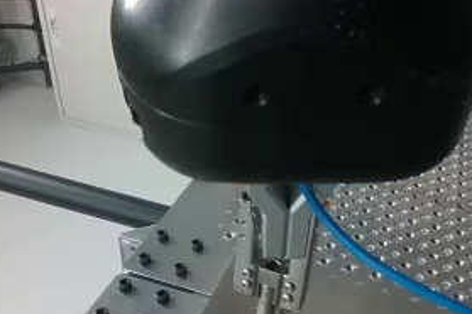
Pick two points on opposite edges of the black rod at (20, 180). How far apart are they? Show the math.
Actual size ≈ 2.7 cm
Endpoints: (17, 194), (24, 168)
Size in the image = √((24 − 17)² + (194 − 168)²) = 27 px
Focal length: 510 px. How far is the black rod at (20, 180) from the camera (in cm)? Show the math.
Distance from the camera = focal length × actual size / size in the image = 510 × 2.7 / 27 = 51.0 cm
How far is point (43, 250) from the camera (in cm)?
140.0
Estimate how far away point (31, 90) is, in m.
2.10
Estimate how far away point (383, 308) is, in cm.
36.9
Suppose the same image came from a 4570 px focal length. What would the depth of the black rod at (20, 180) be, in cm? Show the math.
Distance from the camera = focal length × actual size / size in the image = 4570 × 2.7 / 27 = 457.0 cm
